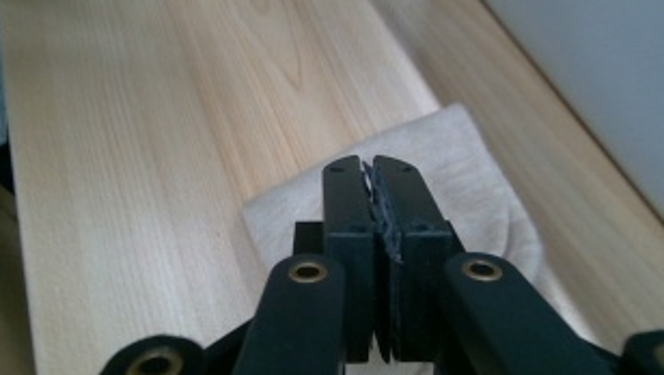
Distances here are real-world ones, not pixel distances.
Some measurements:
Between pixel (462, 130) and pixel (423, 9), what's the distance?
7.8cm
camera to pixel (462, 130) distance pls
16.8cm
Report the point-to-point distance between pixel (496, 139) and the cloth at (479, 171).
3.1cm
